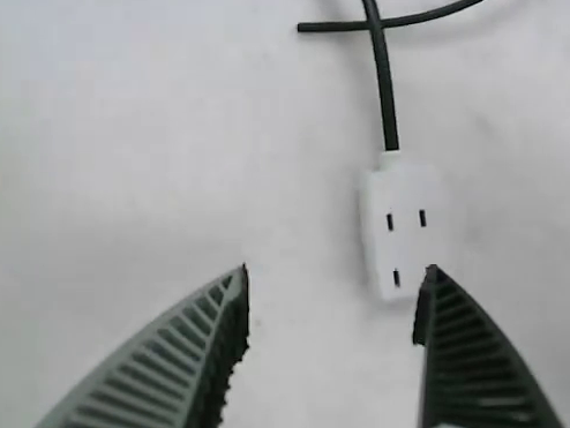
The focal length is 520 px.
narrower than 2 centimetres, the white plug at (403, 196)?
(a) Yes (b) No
b
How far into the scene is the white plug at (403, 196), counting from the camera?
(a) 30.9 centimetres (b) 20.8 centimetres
b
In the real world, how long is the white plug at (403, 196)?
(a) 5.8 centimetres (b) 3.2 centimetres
a
